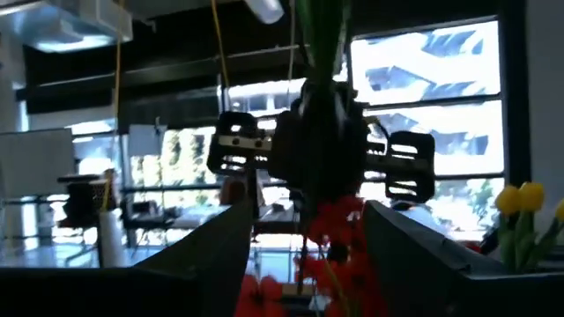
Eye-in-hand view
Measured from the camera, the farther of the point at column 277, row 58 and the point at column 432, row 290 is the point at column 277, row 58.
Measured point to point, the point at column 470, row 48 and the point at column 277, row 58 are 1.78 metres apart.
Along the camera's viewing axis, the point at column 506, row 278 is 0.05 metres out.
